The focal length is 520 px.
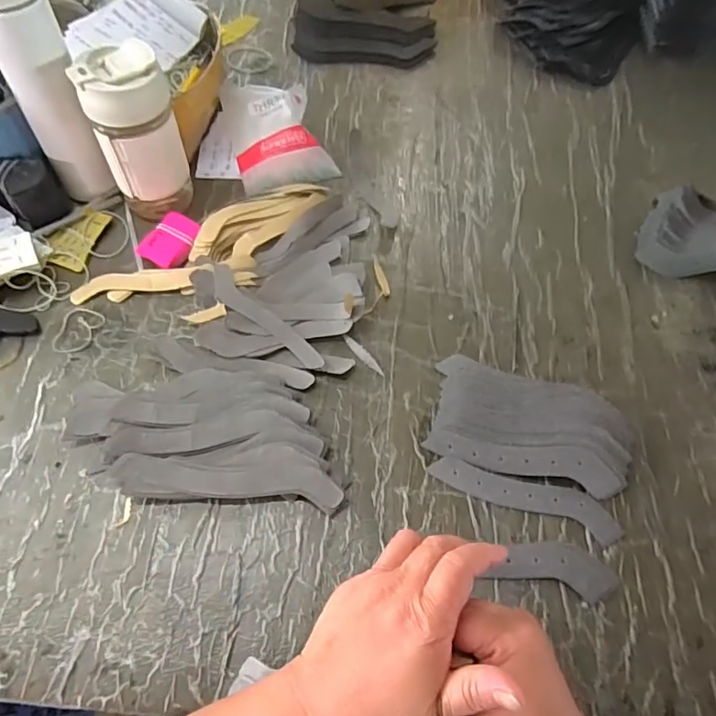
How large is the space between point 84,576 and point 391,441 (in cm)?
28.5

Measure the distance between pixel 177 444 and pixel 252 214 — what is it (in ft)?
0.902

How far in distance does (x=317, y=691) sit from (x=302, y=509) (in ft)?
0.623

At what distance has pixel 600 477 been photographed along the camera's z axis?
1.489ft

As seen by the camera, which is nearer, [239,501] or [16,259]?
[239,501]

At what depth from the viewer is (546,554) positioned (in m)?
0.423

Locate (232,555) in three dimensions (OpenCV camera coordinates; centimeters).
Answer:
(-10.5, 16.5, 41.5)

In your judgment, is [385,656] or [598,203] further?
[598,203]

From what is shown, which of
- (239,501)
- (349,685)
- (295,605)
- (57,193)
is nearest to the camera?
(349,685)

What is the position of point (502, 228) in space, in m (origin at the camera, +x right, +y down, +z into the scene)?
(0.167, -0.146, 0.635)

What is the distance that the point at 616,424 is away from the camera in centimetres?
47.2

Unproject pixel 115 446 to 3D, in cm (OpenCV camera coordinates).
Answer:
(-21.7, 8.0, 44.9)

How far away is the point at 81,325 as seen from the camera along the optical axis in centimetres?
52.8

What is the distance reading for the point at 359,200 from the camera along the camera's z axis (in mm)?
646

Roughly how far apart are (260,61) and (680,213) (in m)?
0.580

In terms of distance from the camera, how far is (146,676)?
360mm

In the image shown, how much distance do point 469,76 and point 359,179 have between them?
265mm

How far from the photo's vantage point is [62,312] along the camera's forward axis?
1.756 ft

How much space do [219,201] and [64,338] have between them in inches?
9.43

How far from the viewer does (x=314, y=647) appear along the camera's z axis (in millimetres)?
278

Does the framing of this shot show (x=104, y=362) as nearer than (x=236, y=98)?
Yes

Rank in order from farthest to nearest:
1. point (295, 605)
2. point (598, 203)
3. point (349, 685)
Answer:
point (598, 203)
point (295, 605)
point (349, 685)

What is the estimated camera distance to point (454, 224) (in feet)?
2.075
